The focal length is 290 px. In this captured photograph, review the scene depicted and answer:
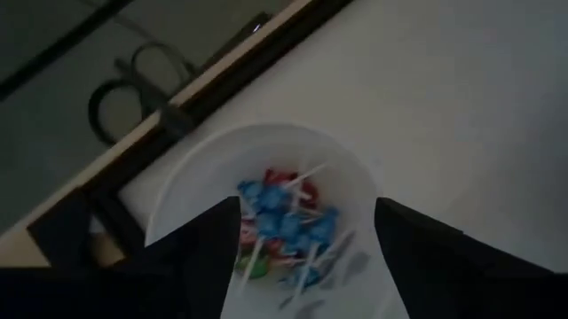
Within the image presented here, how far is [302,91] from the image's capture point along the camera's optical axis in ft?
0.98

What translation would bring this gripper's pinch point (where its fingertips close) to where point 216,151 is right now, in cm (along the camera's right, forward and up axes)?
(-5.5, 7.6, 2.6)

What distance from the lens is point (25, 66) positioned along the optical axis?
125.4cm

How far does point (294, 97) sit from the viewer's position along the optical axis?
0.974 feet

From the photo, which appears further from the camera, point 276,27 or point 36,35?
point 36,35

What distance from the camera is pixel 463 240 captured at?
0.07 meters

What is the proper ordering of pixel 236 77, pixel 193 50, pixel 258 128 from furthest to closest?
pixel 193 50
pixel 236 77
pixel 258 128

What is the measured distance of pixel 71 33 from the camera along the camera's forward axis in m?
1.27

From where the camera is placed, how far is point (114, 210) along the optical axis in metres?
0.28

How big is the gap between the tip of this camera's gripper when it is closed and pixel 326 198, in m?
0.17

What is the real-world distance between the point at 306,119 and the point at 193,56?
109.9 cm

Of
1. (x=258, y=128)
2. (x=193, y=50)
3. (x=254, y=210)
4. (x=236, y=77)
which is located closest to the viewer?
(x=258, y=128)

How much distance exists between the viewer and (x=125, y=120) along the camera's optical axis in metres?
1.20

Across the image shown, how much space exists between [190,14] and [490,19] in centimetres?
124.8

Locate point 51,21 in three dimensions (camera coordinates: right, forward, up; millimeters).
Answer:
(-1052, 1277, 631)

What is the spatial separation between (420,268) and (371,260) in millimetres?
208

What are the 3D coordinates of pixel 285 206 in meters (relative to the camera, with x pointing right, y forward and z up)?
(-0.001, 0.257, -0.039)

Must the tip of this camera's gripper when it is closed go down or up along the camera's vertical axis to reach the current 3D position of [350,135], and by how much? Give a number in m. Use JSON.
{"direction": "up", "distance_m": 0.046}

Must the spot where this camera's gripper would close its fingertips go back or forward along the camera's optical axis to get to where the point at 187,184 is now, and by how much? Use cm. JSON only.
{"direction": "forward", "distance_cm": 7.3}

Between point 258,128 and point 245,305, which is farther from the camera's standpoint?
point 245,305

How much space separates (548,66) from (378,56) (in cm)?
17.3

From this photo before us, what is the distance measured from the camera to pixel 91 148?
119.5 centimetres

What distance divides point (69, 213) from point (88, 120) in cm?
116.0

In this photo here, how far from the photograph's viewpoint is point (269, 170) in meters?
0.27

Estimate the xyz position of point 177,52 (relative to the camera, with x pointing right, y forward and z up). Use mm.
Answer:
(-466, 1229, 471)

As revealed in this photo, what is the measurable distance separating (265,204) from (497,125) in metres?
0.24

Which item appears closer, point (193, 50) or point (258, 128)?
point (258, 128)
